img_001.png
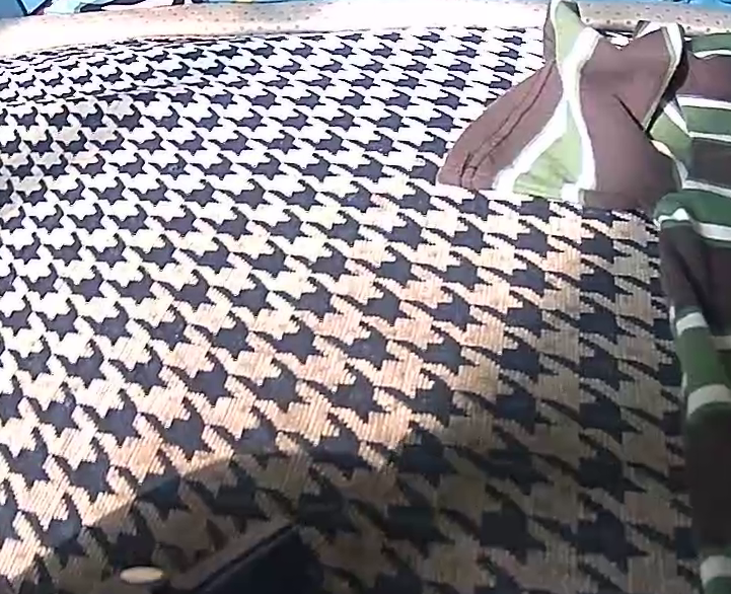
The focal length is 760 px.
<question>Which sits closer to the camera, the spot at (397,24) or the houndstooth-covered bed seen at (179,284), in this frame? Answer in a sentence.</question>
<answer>Measured from the camera, the closer of the spot at (397,24) and the houndstooth-covered bed seen at (179,284) is the houndstooth-covered bed seen at (179,284).</answer>
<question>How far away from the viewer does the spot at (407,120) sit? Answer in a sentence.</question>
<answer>From the lens, the spot at (407,120) is about 36.2 centimeters away.</answer>
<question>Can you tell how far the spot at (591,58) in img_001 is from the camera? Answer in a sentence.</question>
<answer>The depth of the spot at (591,58) in img_001 is 32.1 centimeters.</answer>
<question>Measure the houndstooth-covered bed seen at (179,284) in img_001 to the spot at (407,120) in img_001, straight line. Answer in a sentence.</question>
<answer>The spot at (407,120) in img_001 lies at a distance from the houndstooth-covered bed seen at (179,284) in img_001 of about 14.4 centimeters.</answer>
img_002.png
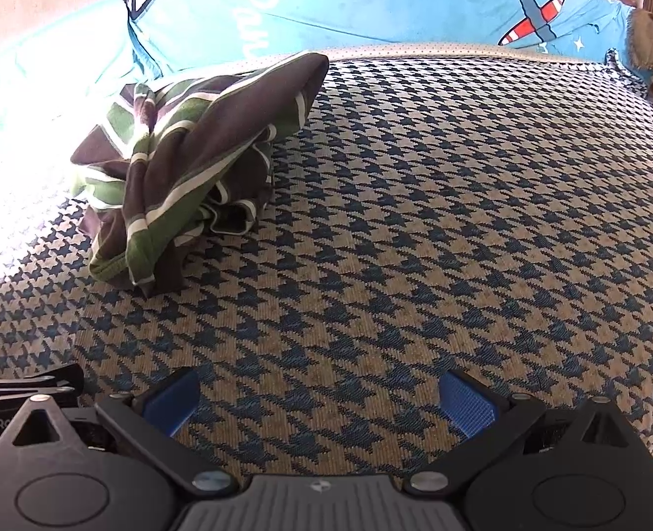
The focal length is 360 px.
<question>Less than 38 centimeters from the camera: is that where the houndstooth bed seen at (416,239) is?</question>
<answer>Yes</answer>
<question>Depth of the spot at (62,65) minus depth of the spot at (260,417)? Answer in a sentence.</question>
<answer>The spot at (62,65) sits deeper in the scene than the spot at (260,417), by 22.7 centimeters.</answer>
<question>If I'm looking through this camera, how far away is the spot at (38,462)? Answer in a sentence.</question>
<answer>The spot at (38,462) sits 4.6 centimeters from the camera.</answer>
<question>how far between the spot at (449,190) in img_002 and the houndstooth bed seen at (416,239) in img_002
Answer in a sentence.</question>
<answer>Measured in 3D, the distance from the spot at (449,190) in img_002 to the houndstooth bed seen at (416,239) in img_002 is 6.2 centimeters.</answer>
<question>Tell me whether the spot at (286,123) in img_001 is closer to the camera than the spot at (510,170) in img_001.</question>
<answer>No</answer>
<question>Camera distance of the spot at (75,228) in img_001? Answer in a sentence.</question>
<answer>The scene depth at the spot at (75,228) in img_001 is 32.5 centimeters.</answer>
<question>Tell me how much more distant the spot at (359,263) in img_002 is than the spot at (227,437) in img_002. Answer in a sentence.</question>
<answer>From the camera, the spot at (359,263) in img_002 is more distant than the spot at (227,437) in img_002 by 6.3 centimeters.</answer>
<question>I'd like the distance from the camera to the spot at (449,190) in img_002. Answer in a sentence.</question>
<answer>The estimated depth of the spot at (449,190) in img_002 from the camera is 26.1 centimeters.</answer>
